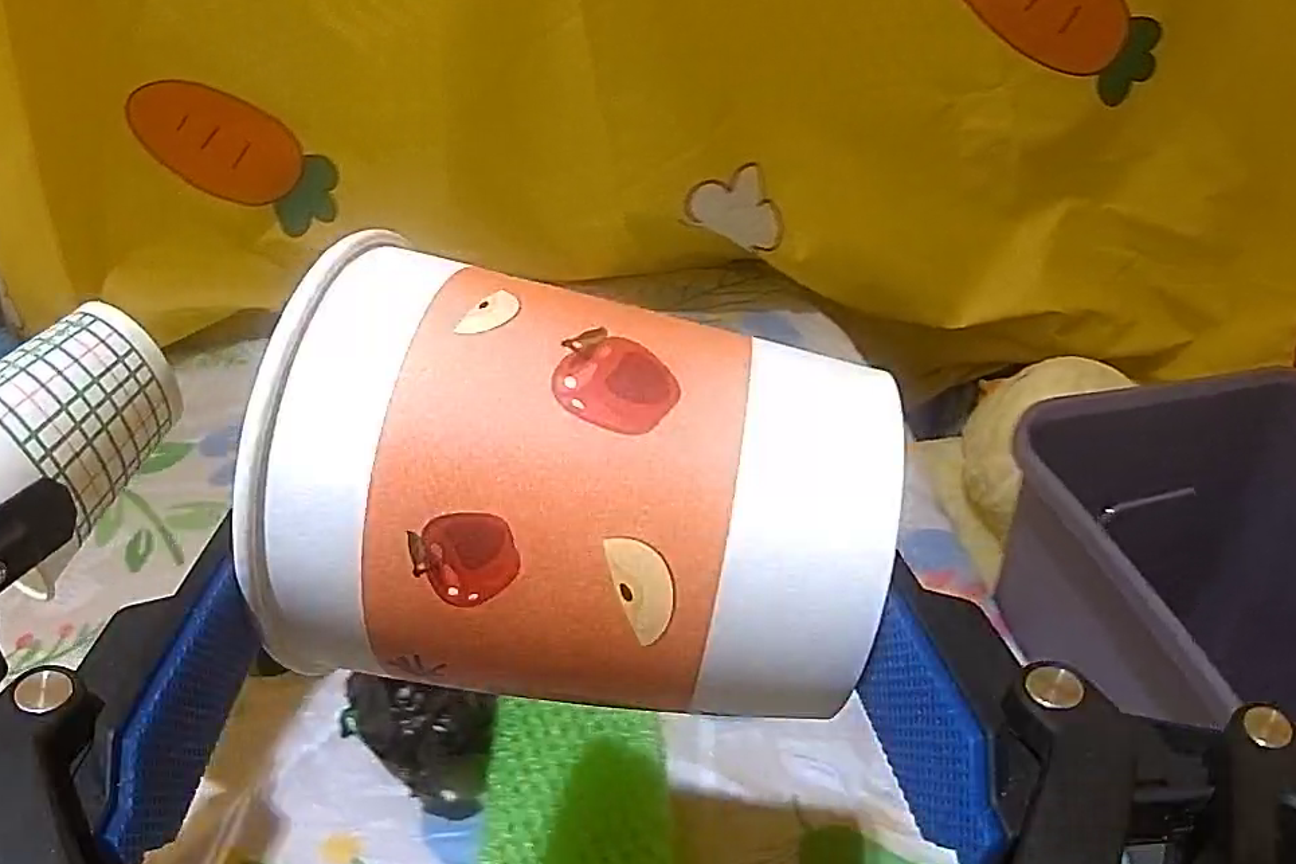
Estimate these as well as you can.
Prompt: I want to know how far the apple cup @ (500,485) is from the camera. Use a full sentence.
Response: The camera is separated from the apple cup @ (500,485) by 9.0 centimetres.

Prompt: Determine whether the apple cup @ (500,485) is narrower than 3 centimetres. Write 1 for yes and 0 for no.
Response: 0

